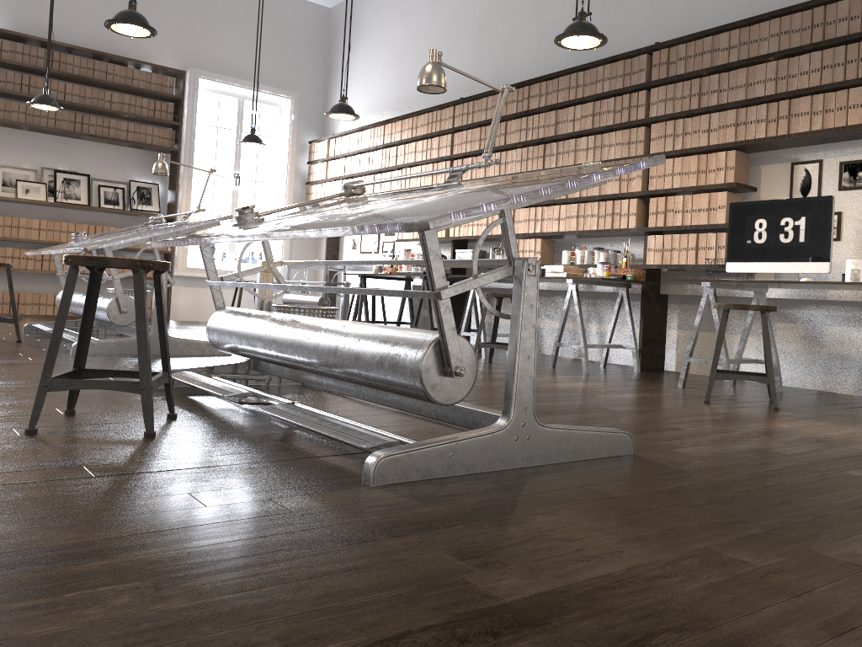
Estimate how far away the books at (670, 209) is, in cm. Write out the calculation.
Edges: (670, 196), (669, 226)
Actual span ≈ 22.2 cm
Apparent span = √((670 − 669)² + (226 − 196)²) = 30 px
Focal length ≈ 750 px
Depth = focal length × actual span ÷ apparent span = 750 × 22.2 ÷ 30 = 555.0 cm
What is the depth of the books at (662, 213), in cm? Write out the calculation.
Edges: (662, 196), (661, 226)
Actual span ≈ 22.0 cm
Apparent span = √((662 − 661)² + (226 − 196)²) = 30 px
Depth = focal length × actual span ÷ apparent span = 750 × 22.0 ÷ 30 = 550.0 cm
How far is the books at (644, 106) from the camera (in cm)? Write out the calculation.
Edges: (644, 90), (642, 119)
Actual span ≈ 21.8 cm
Apparent span = √((644 − 642)² + (119 − 90)²) = 29 px
Depth = focal length × actual span ÷ apparent span = 750 × 21.8 ÷ 29 = 563.8 cm
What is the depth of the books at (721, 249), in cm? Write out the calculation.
Edges: (721, 232), (719, 265)
Actual span ≈ 22.9 cm
Apparent span = √((721 − 719)² + (265 − 232)²) = 33 px
Depth = focal length × actual span ÷ apparent span = 750 × 22.9 ÷ 33 = 520.5 cm
